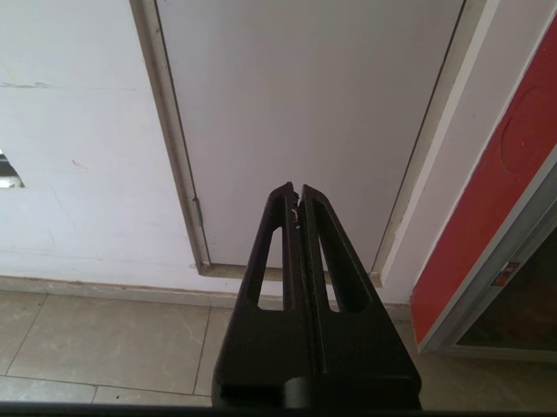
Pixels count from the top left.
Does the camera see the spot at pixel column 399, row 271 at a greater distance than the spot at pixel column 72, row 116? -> yes
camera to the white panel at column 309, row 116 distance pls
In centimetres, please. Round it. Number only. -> 80
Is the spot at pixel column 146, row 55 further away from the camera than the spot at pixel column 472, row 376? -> no
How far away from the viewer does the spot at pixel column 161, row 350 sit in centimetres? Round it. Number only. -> 120
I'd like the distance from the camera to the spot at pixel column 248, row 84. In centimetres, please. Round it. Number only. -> 75
